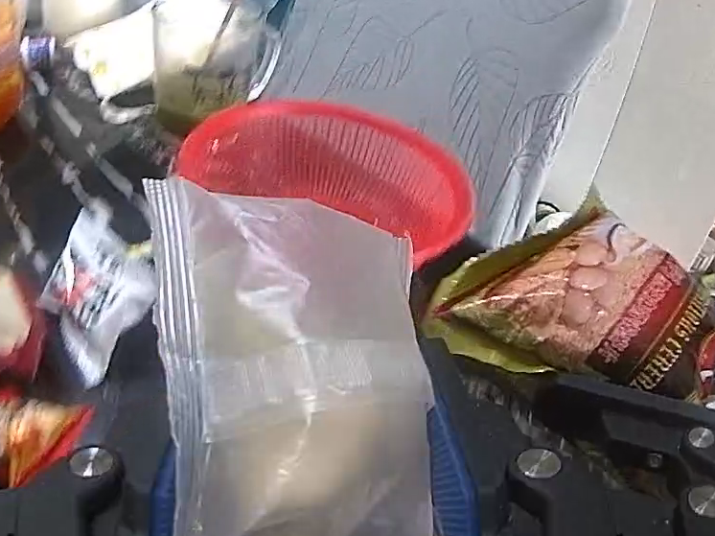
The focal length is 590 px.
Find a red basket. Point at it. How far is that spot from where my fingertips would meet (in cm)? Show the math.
Where the fingertips would meet: at (307, 354), depth: about 13.1 cm
Red basket: at (346, 159), depth: about 43.0 cm
Ahead = object depth - fingertip depth = 43.0 - 13.1 = 29.9 cm
Right of the fingertips: about 2.8 cm
Down from the fingertips: about -6.5 cm
Distance = sqrt(ahead^2 + right^2 + down^2) = sqrt(29.9^2 + 2.8^2 + (-6.5)^2) = 30.7 cm
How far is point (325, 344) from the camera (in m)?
0.102
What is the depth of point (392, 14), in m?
0.703
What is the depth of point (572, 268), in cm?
14.8
